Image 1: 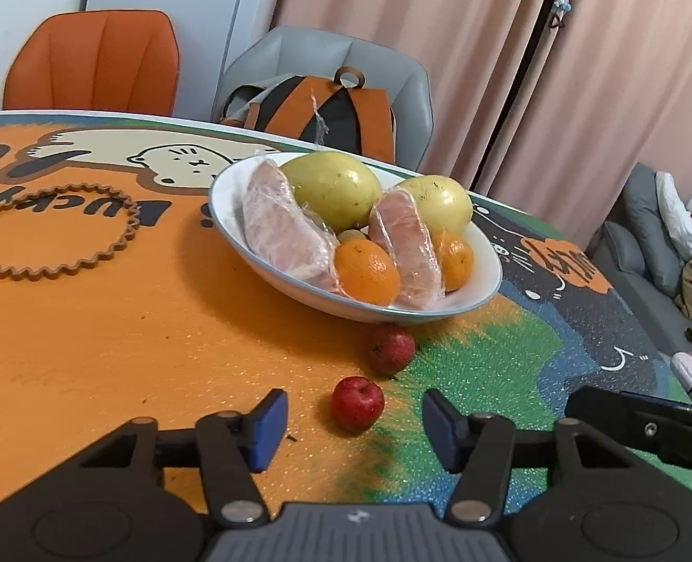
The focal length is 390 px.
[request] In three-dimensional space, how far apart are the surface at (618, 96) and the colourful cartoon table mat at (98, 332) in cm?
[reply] 202.5 cm
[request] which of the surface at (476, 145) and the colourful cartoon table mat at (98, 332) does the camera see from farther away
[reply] The surface at (476, 145)
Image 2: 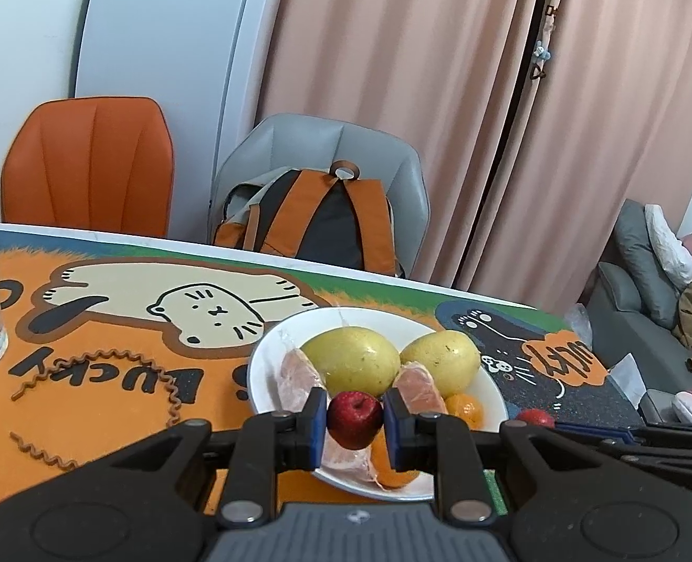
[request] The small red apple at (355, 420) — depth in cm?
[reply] 12.5 cm
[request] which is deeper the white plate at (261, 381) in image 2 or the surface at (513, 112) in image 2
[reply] The surface at (513, 112) in image 2
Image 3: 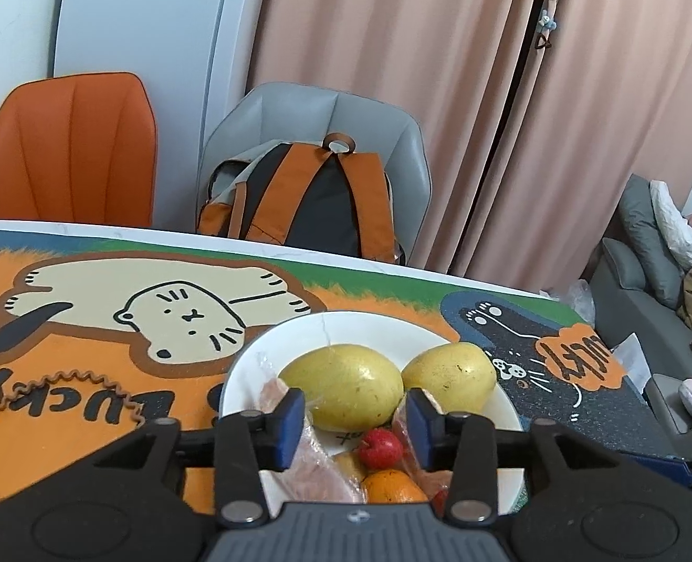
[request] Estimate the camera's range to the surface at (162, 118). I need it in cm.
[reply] 87.4 cm
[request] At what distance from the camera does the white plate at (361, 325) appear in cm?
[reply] 31.6 cm
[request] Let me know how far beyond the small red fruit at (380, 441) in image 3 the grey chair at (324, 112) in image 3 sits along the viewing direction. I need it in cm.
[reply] 58.8 cm
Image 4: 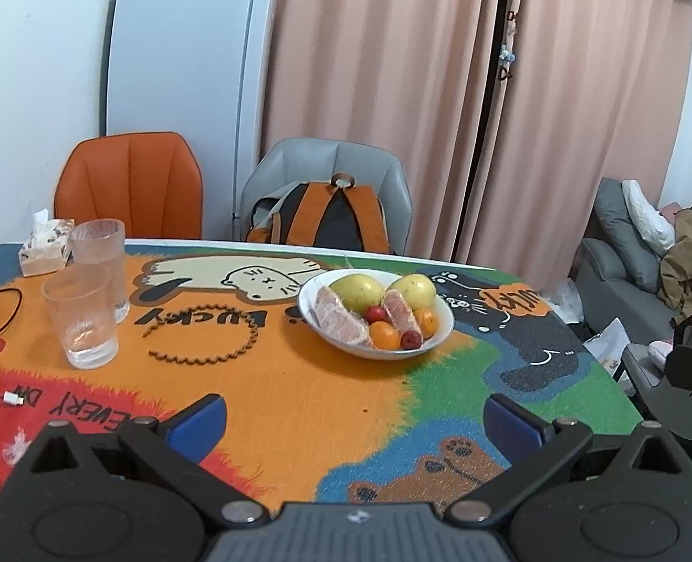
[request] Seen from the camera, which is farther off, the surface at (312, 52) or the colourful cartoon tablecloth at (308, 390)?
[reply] The surface at (312, 52)
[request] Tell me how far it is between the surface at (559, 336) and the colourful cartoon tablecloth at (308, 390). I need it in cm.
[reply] 43.4 cm
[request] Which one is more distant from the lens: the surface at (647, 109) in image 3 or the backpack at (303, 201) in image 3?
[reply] The surface at (647, 109) in image 3
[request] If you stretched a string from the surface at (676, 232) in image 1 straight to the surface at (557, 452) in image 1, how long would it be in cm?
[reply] 215.6 cm
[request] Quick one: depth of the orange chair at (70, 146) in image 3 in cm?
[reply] 74.4 cm
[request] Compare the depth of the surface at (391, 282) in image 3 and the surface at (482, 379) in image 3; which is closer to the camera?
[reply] The surface at (482, 379) in image 3
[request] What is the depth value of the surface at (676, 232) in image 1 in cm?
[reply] 145.0 cm
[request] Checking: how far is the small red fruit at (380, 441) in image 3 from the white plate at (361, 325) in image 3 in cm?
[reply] 12.0 cm
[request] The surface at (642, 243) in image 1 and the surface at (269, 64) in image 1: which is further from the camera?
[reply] The surface at (642, 243) in image 1
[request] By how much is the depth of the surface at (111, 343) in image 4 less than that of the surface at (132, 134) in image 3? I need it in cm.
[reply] 38.3 cm
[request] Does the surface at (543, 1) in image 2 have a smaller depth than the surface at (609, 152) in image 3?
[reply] Yes
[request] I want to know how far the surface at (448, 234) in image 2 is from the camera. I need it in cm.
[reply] 167.8 cm
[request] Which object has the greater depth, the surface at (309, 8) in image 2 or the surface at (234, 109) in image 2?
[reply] The surface at (309, 8) in image 2
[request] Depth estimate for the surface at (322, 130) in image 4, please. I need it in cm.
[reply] 166.0 cm
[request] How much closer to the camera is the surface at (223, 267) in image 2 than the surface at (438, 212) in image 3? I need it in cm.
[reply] 113.9 cm
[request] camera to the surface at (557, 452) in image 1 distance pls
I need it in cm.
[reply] 7.4 cm
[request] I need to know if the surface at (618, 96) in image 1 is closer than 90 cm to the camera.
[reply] No
